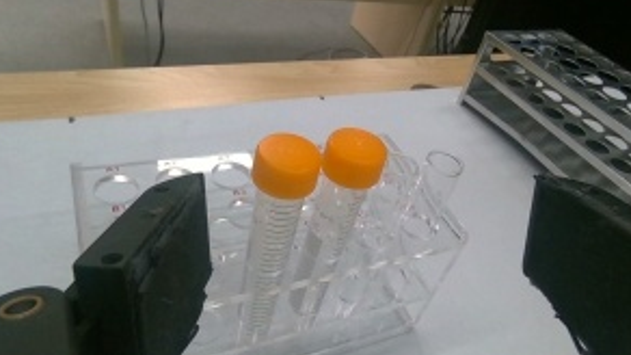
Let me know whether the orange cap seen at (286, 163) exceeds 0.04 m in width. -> no
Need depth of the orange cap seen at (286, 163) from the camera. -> 0.142 m or so.
